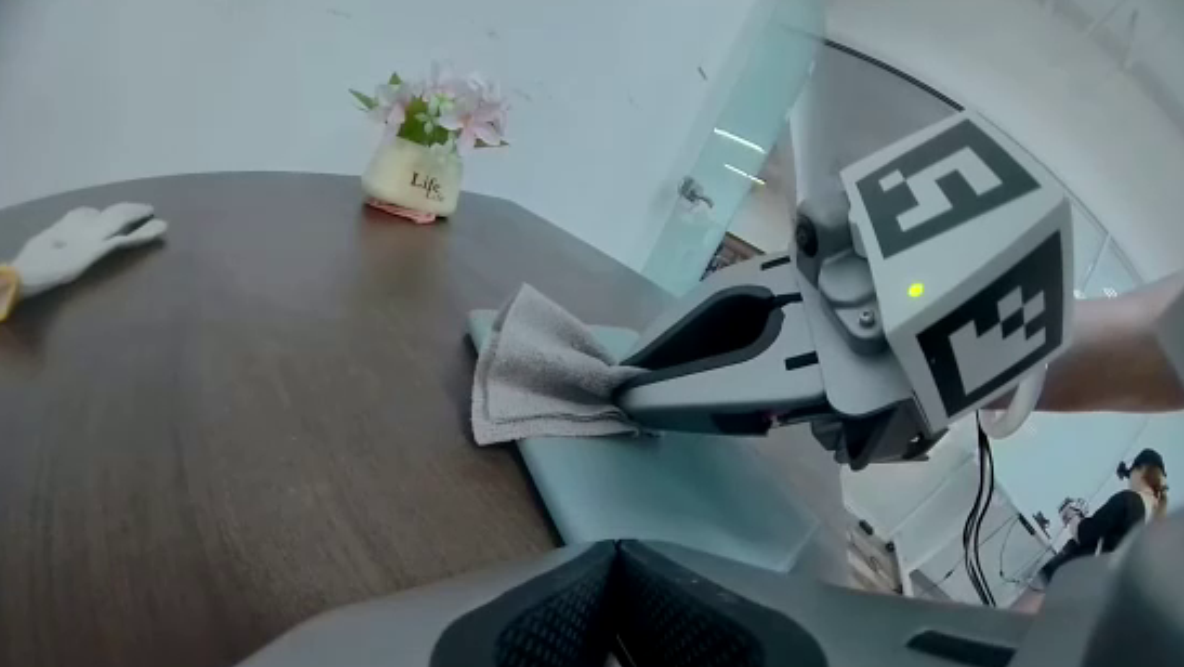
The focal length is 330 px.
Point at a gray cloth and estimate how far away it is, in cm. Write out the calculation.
Position in the image: (548, 377)
Edges: (477, 365), (628, 365)
Size in pixels = 628 - 477 = 151 px
Actual size ≈ 7.6 cm
Depth = focal length · actual size / size in pixels = 330 · 7.6 / 151 = 16.6 cm
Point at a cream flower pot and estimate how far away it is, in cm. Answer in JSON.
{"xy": [408, 174], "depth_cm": 31.5}
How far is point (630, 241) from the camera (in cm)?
127.3
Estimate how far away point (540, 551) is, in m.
0.120
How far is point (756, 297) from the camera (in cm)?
15.3
